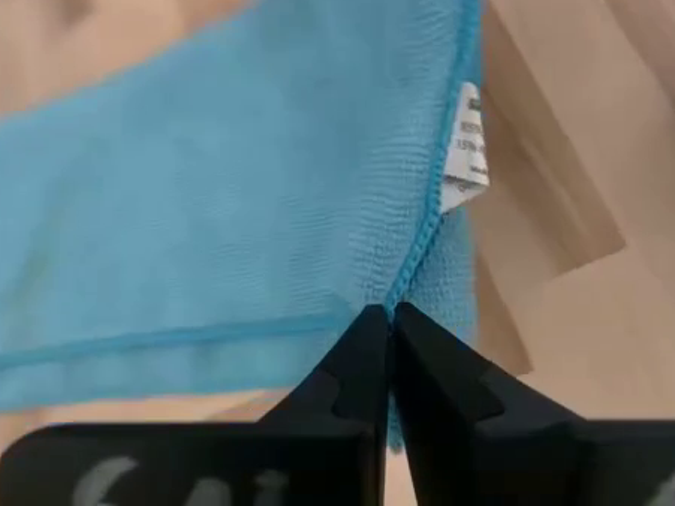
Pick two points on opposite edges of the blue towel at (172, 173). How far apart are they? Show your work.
True span ≈ 16.5 cm
Edge pixels: (160, 54), (195, 391)
Span in the image = √((195 - 160)² + (391 - 54)²) = 339 px
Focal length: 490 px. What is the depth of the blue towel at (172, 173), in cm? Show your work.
Distance from the camera = focal length · true span / span in the image = 490 · 16.5 / 339 = 23.8 cm
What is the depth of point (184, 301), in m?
0.21
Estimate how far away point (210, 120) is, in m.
0.23
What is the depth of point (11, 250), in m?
0.26
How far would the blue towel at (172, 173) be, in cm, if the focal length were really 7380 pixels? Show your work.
Distance from the camera = focal length · true span / span in the image = 7380 · 16.5 / 339 = 359.2 cm
